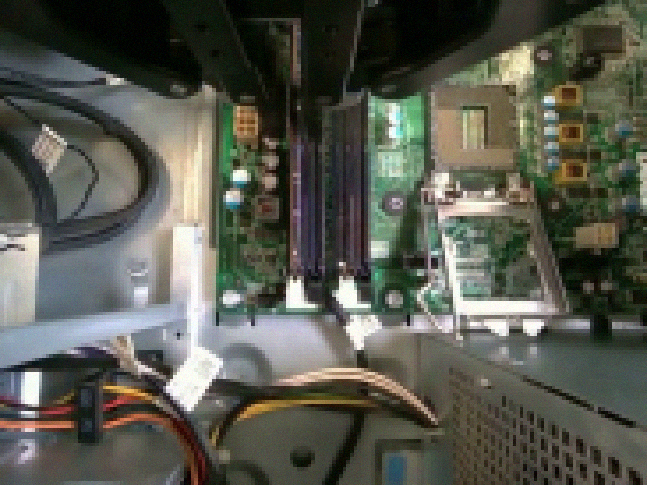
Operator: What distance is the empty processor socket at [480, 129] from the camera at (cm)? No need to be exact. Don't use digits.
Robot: Nineteen centimetres
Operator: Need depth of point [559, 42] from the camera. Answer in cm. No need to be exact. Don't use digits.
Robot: Twenty centimetres
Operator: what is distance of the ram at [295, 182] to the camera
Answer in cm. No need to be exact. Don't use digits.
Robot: Seventeen centimetres
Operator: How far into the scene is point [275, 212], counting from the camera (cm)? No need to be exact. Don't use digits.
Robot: Seventeen centimetres
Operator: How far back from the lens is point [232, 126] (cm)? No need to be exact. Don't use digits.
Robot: Eighteen centimetres
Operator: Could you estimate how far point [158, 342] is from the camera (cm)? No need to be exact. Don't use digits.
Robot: Eighteen centimetres
